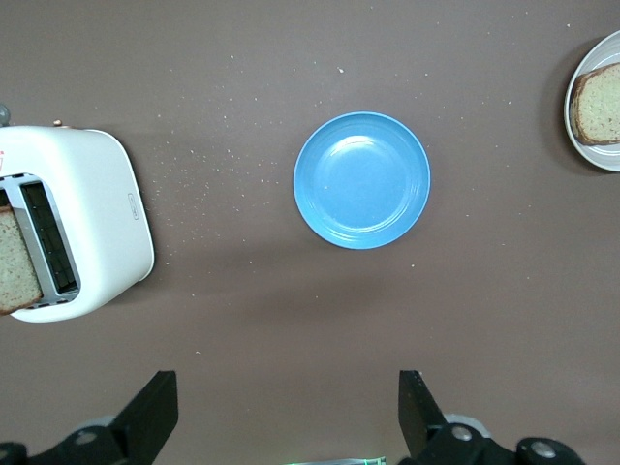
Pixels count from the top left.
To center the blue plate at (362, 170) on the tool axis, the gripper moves 8 cm right and 13 cm up.
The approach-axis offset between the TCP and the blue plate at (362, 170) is 40 cm.
